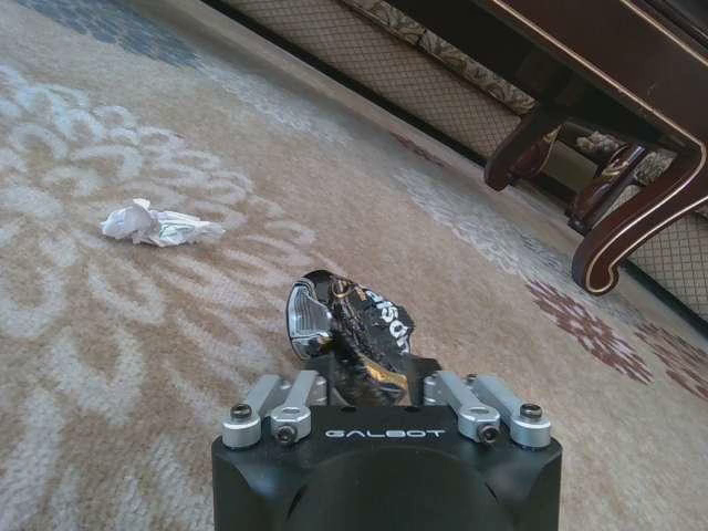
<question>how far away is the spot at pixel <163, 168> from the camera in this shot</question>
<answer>36.9 cm</answer>
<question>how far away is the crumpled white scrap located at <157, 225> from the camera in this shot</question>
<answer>26.4 cm</answer>
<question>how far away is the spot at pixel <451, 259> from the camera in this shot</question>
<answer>57.6 cm</answer>
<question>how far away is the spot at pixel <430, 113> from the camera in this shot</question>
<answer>179.3 cm</answer>
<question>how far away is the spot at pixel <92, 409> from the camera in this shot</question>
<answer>17.0 cm</answer>
